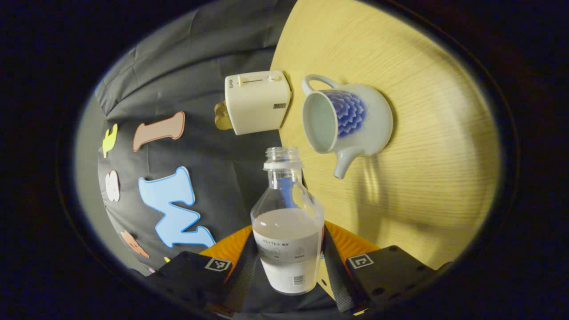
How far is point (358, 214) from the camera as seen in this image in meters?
0.204

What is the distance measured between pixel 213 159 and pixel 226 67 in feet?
1.723

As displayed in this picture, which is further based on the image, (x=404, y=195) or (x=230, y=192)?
(x=230, y=192)

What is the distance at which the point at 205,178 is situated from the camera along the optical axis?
478mm

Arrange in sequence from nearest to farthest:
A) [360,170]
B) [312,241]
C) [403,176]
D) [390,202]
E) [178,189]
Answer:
1. [312,241]
2. [403,176]
3. [390,202]
4. [360,170]
5. [178,189]

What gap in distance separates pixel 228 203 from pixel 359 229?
1.478 feet

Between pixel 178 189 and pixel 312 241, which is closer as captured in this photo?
pixel 312 241

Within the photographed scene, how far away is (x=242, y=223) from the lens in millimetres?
485

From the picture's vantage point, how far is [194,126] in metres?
0.495

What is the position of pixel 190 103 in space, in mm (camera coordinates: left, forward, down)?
(442, 502, -314)

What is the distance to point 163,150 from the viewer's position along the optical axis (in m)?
0.447

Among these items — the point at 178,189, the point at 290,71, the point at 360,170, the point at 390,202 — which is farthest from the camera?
the point at 178,189

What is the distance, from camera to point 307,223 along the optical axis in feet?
0.318

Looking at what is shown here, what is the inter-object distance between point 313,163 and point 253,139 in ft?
0.993

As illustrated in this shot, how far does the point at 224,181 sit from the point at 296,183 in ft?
1.483

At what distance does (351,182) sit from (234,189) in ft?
1.383

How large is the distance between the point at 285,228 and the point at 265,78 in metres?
0.342

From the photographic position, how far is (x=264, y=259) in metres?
0.099

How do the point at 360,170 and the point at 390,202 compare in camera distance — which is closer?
the point at 390,202

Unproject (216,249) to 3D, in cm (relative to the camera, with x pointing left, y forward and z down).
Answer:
(5.4, 8.3, 7.8)

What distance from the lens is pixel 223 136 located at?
51.6 centimetres

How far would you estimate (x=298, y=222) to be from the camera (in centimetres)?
9.7

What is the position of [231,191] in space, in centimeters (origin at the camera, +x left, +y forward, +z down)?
(20.3, 49.5, 12.1)
